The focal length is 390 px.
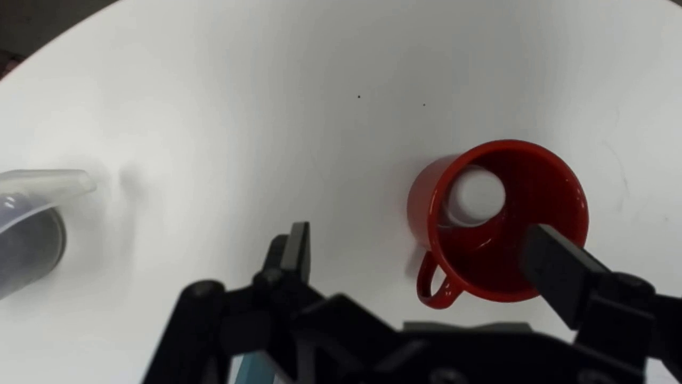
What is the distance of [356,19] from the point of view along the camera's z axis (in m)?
0.288

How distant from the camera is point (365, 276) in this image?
0.985 feet

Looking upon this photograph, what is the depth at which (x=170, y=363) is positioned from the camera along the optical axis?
0.085 metres

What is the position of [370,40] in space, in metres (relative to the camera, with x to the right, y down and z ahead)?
(0.022, -0.113, 0.289)

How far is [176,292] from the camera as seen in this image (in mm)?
296

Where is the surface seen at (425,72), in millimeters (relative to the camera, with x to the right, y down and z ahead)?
(63, -90, 291)

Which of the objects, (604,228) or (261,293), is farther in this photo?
(604,228)

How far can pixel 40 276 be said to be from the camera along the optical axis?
279 mm

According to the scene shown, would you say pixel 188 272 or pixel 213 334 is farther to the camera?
pixel 188 272

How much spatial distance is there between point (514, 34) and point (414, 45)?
75 millimetres

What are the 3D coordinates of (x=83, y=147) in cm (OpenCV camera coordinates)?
(-19.0, -3.4, 28.9)

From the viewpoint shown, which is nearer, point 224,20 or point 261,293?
point 261,293

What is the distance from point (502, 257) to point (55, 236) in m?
0.311

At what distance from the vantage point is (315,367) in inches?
3.92

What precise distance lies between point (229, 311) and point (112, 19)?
0.908 feet

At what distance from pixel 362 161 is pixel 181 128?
0.447ft

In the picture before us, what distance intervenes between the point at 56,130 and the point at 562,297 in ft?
1.100

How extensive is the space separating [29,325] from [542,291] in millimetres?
349

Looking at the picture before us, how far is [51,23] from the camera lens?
0.976m

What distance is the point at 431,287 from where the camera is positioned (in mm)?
281

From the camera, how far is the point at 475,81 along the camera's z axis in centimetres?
29.2
